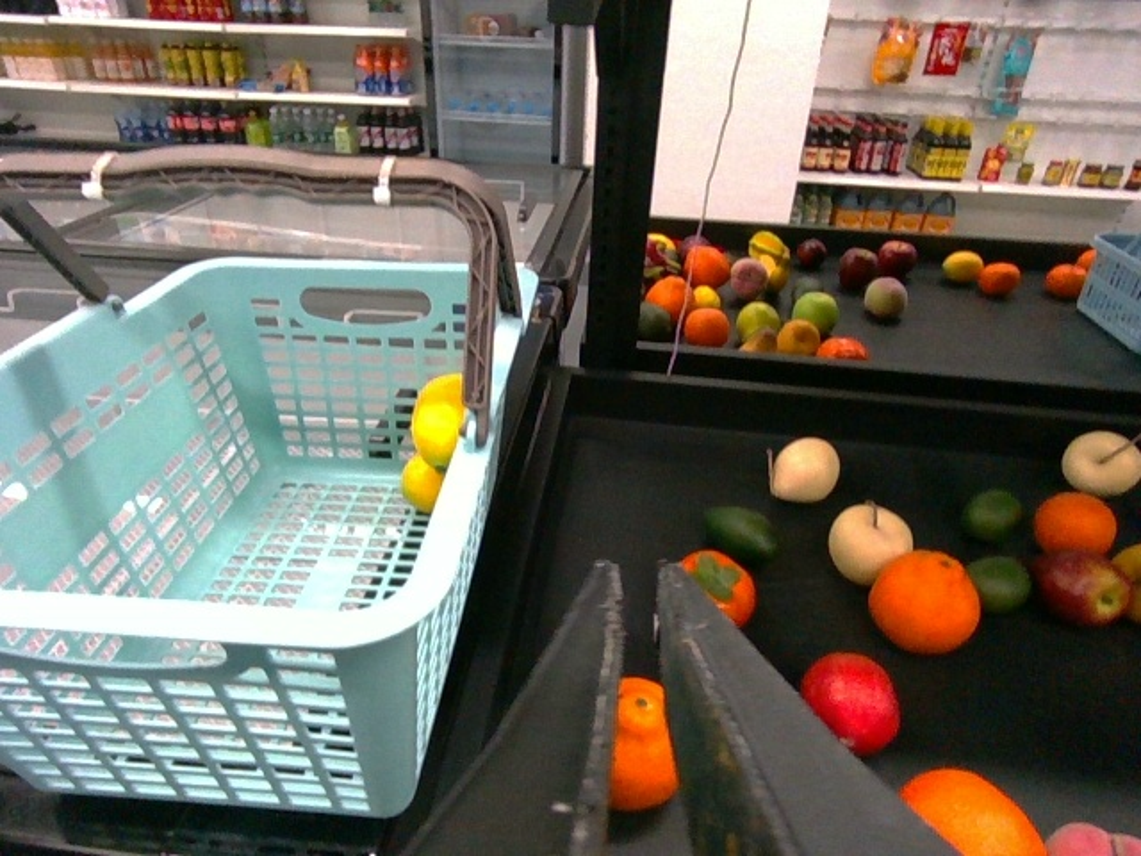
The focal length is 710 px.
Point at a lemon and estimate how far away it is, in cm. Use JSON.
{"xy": [437, 419], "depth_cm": 50.7}
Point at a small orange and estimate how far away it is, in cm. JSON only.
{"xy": [1072, 521], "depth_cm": 78.2}
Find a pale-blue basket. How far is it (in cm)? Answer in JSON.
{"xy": [207, 446], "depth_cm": 53.7}
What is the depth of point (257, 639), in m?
0.23
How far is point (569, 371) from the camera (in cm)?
98.1
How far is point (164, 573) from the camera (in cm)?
48.4
